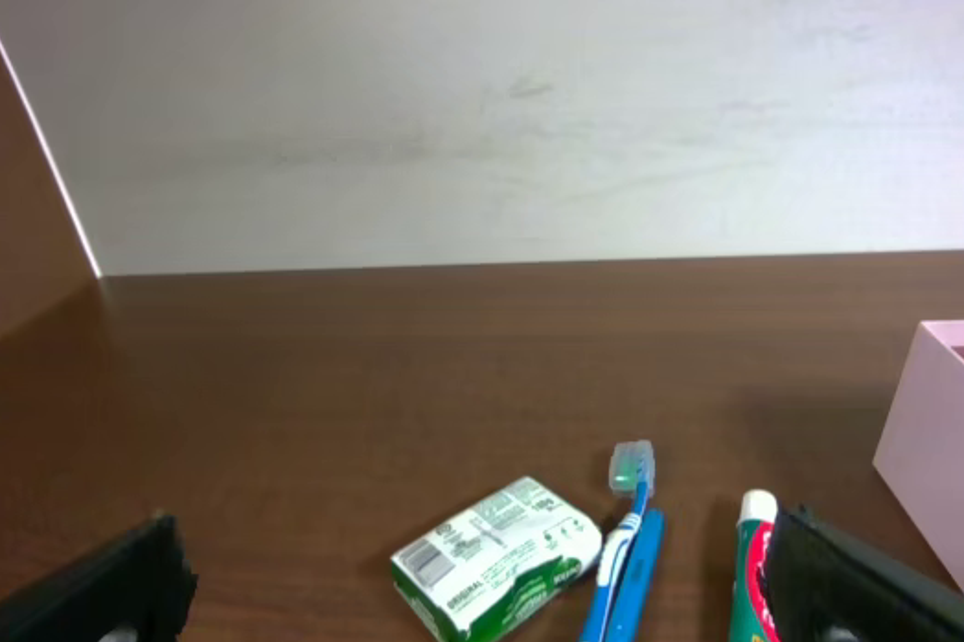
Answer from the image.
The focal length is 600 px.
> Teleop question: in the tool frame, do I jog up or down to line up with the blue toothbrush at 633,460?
For pointing at the blue toothbrush at 633,460, the required vertical shift in the tool frame is down.
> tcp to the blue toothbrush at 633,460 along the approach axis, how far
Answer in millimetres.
Estimated 198 millimetres.
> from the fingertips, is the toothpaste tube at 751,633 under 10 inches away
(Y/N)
Y
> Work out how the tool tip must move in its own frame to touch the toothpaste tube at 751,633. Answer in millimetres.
It's 109 millimetres right, 142 millimetres down and 90 millimetres forward.
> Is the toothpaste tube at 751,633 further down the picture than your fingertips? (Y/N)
Y.
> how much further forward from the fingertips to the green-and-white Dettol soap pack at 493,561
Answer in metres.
Estimated 0.118 metres.
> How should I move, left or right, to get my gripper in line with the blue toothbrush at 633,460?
right
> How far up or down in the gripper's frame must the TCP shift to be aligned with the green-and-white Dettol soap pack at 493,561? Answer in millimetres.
It's 132 millimetres down in the gripper's frame.
